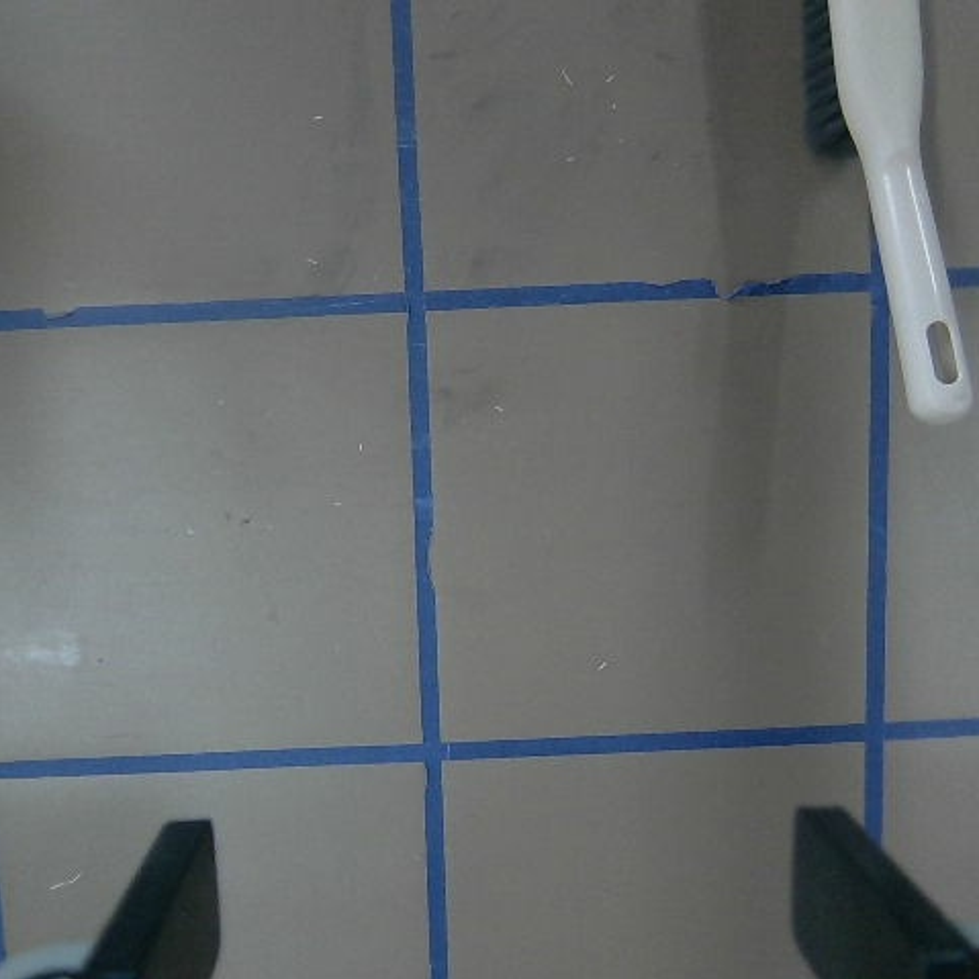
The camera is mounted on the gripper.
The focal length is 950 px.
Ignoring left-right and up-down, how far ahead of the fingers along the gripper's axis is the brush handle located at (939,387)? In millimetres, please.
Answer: 249 mm
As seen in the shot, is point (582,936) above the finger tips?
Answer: no
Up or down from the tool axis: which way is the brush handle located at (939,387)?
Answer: up
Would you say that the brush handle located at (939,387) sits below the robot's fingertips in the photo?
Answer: no
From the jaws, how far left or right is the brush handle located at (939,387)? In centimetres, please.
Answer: 20.1 cm to the right
